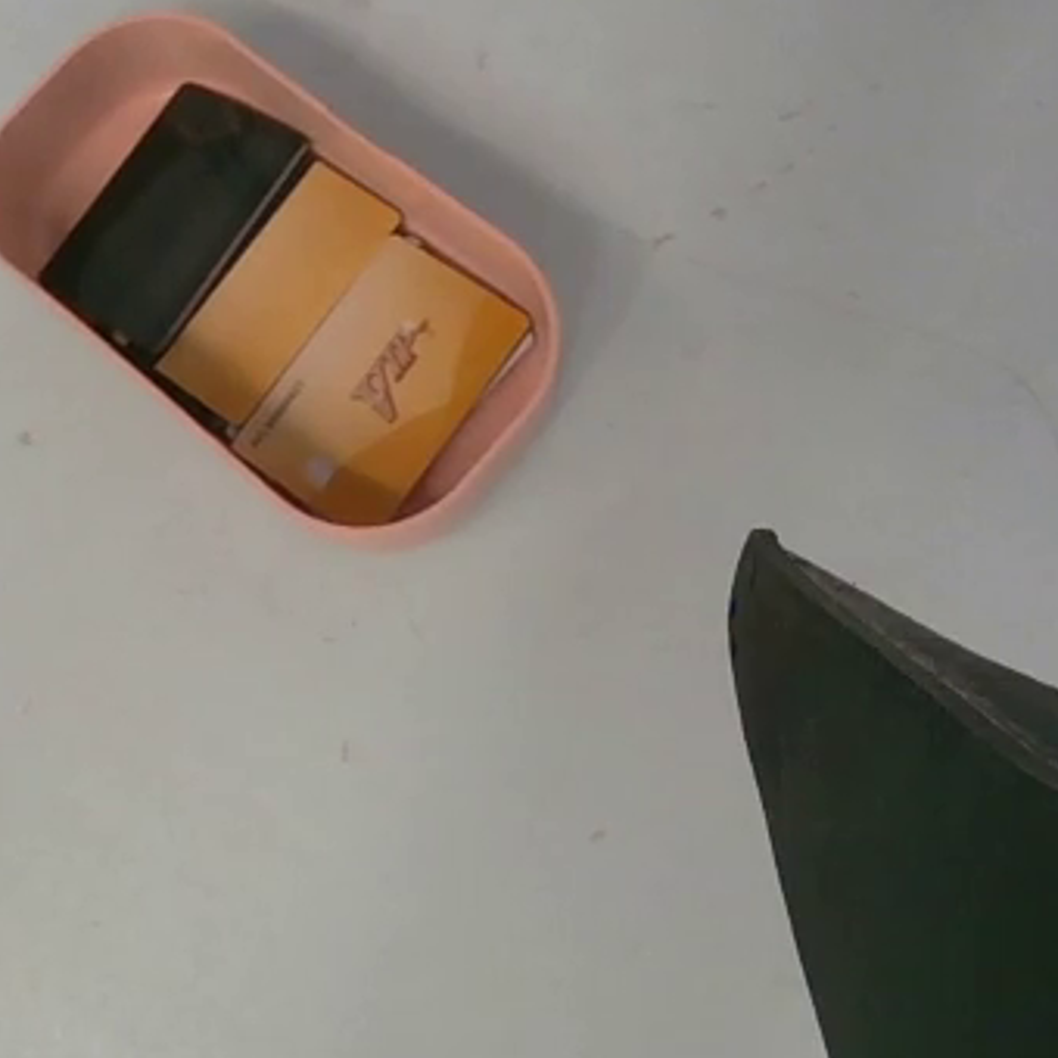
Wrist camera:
**Question:** The tan credit card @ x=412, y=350 stays where it is. Does the pink tray @ x=63, y=141 need to be moved left or right to reach it?
**Answer:** right

**Question:** Compared with 4 centimeters, is the tan credit card narrower? Answer yes or no.
**Answer:** no

**Question:** In this photo, which way must the pink tray @ x=63, y=141 travel vertically to reach the tan credit card: up or down?
**Answer:** down

